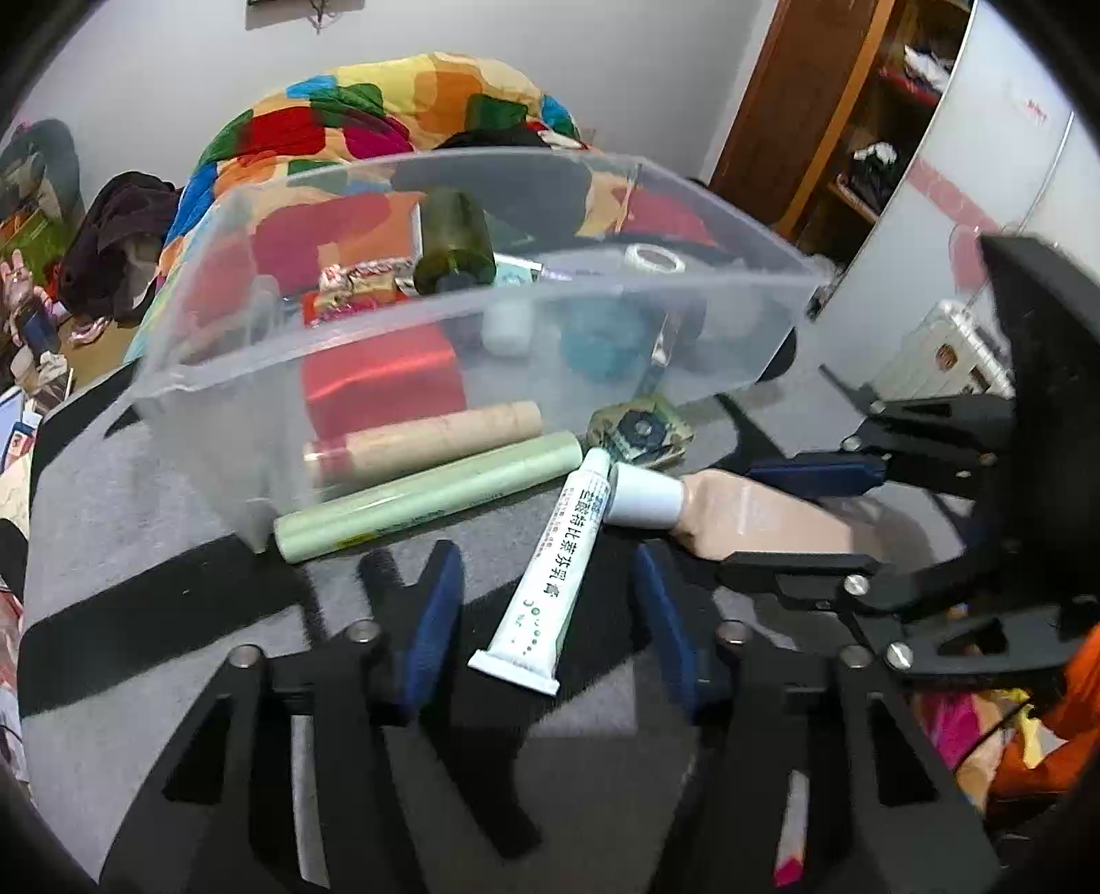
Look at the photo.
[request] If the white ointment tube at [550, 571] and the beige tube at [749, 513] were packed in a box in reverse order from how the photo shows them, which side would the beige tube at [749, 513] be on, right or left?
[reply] Left.
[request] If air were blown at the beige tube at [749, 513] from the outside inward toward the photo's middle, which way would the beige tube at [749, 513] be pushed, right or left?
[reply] Left.
